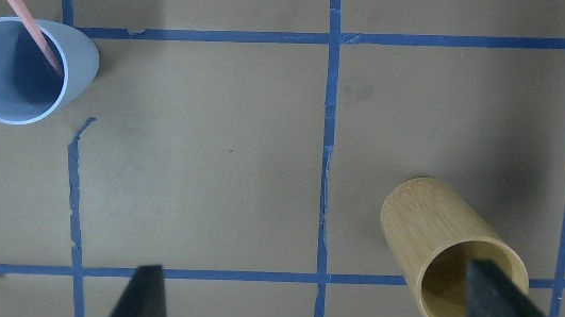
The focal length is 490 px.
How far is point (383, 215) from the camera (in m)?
0.469
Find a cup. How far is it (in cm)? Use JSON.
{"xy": [10, 82], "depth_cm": 40.7}
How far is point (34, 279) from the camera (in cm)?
49.7
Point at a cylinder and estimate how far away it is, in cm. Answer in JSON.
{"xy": [433, 231], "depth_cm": 37.4}
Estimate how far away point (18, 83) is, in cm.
41.6
